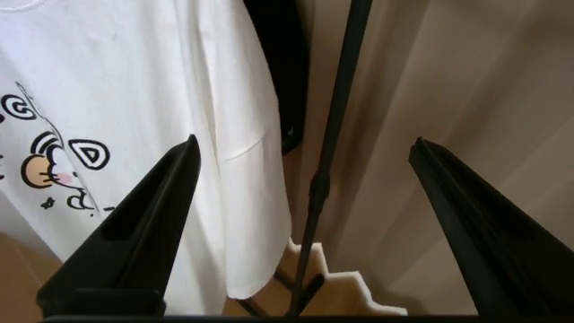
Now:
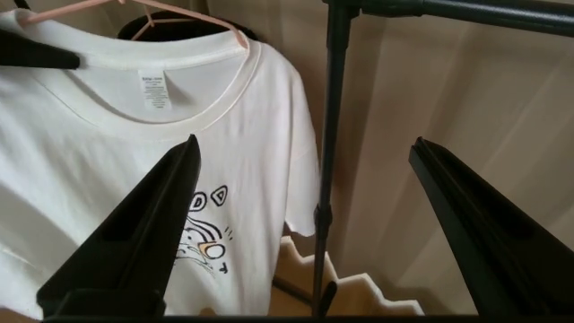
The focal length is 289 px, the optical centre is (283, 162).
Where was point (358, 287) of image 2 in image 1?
[346, 285]
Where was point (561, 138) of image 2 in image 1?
out of view
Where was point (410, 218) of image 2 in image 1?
[416, 219]
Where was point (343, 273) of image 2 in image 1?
[334, 267]
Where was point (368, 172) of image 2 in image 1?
[381, 159]
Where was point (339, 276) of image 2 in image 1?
[329, 270]
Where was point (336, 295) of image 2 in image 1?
[321, 290]
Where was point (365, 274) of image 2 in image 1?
[357, 272]
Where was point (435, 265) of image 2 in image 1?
[433, 276]
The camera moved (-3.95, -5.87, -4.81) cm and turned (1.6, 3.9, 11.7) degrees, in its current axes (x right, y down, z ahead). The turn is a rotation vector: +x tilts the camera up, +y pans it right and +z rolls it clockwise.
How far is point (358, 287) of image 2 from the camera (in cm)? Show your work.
Same point in image 1: (346, 285)
Lens distortion: small
Without the rotation = (346, 285) rotated by (-1.6, -3.9, -11.7) degrees = (351, 279)
Disparity in y = 279 − 287 = -8 px, too small to triangulate
Depth ≈ 123.6 cm
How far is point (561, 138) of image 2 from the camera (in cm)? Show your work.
Same point in image 1: out of view, so can't triangulate
Depth ≈ 47.2 cm
